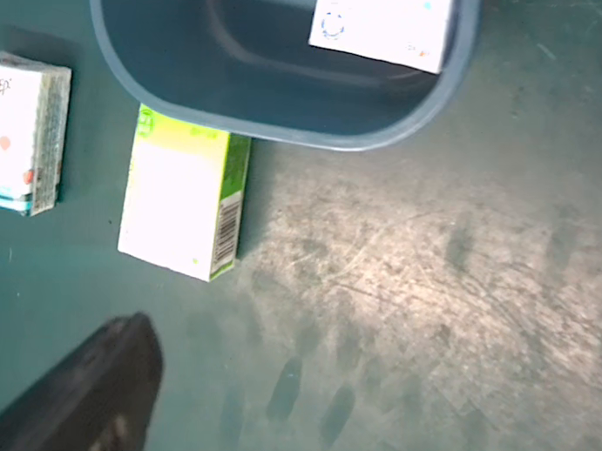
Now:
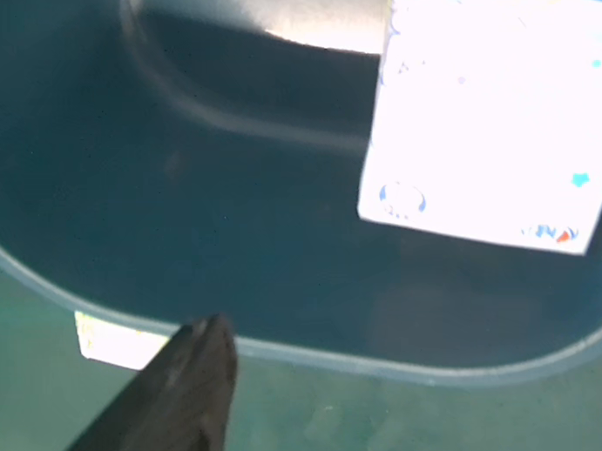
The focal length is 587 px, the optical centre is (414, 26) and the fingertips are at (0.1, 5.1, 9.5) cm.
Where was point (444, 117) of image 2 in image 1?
out of view
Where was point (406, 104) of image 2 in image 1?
out of view
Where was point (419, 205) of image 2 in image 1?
[341, 29]
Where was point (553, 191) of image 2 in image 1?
[412, 14]
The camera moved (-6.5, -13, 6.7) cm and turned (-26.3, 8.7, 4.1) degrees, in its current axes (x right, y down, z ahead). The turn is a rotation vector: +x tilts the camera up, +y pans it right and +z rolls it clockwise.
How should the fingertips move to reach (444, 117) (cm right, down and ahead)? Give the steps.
Match in image 1: out of view, so can't triangulate
Depth by eye: about 12.2 cm
Right of the camera = (x - centre x) * depth / focal length = (444 - 414) * 12.2 / 587 = 0.6 cm
Down from the camera = (y - centre y) * depth / focal length = (117 - 26) * 12.2 / 587 = 1.9 cm
From the fingertips = (right, down, depth) - fingertips = (0.6, 1.9, 12.2) - (0.1, 5.1, 9.5) = (0.5, -3.2, 2.7) cm
Between the fingers? no
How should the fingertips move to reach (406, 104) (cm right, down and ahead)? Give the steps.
Match in image 1: out of view, so can't triangulate
Depth by eye: about 12.2 cm
Right of the camera = (x - centre x) * depth / focal length = (406 - 414) * 12.2 / 587 = -0.2 cm
Down from the camera = (y - centre y) * depth / focal length = (104 - 26) * 12.2 / 587 = 1.6 cm
From the fingertips = (right, down, depth) - fingertips = (-0.2, 1.6, 12.2) - (0.1, 5.1, 9.5) = (-0.3, -3.5, 2.7) cm
Between the fingers? no
